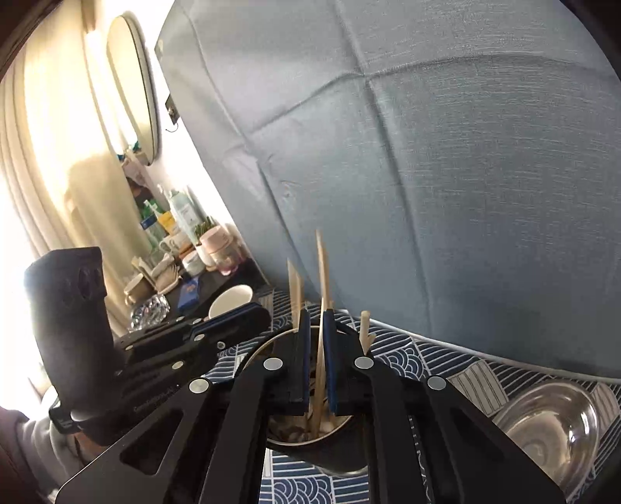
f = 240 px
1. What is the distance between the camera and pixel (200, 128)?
33.5 cm
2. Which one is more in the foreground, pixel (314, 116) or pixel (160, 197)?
pixel (314, 116)
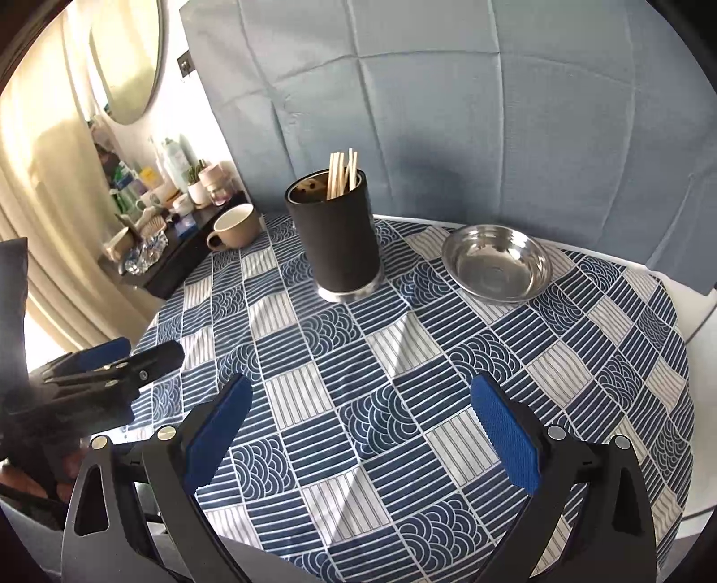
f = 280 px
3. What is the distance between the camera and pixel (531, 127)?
27.5 cm
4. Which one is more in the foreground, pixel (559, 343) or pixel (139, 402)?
pixel (559, 343)
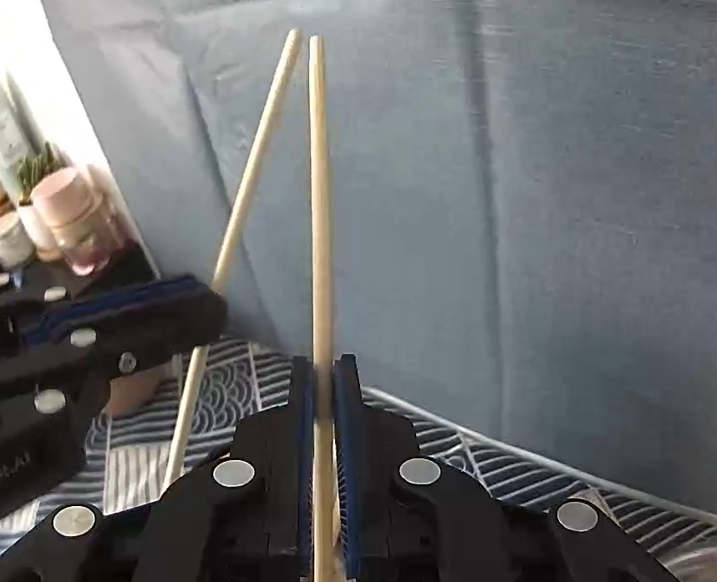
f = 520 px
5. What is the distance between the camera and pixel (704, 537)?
26.7 cm
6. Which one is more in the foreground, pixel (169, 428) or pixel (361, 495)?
pixel (361, 495)
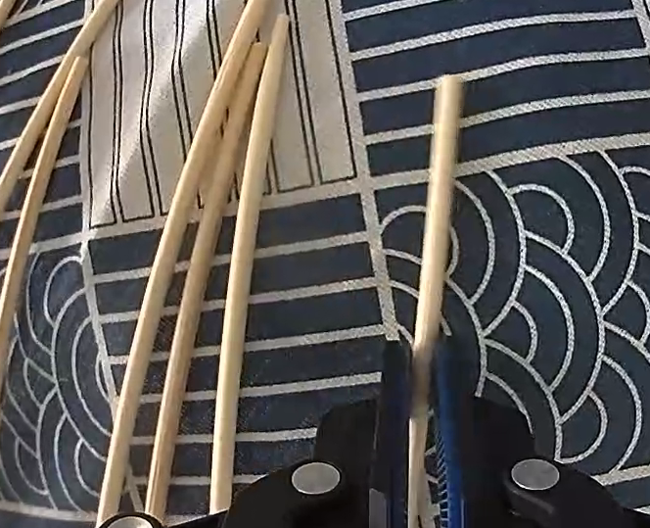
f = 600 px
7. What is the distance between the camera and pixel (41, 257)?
15.4 cm
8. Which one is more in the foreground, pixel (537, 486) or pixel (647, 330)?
pixel (537, 486)
